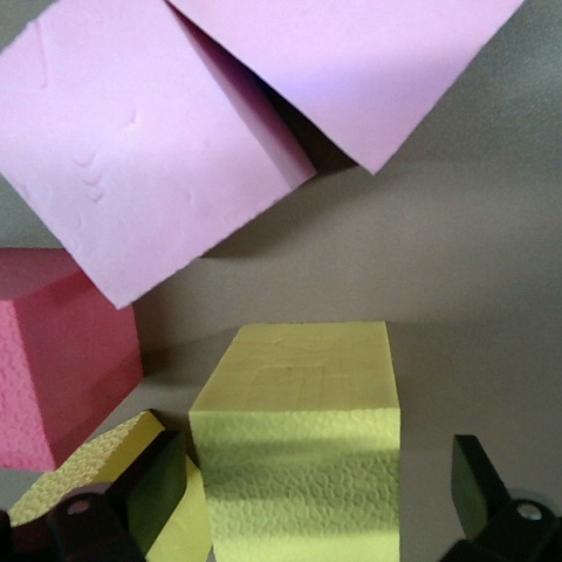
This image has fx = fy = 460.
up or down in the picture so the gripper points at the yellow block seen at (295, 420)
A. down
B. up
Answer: B
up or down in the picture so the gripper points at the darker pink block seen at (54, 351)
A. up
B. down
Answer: A
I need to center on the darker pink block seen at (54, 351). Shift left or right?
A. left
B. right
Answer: A
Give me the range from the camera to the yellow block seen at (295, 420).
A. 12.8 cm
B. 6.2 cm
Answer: A
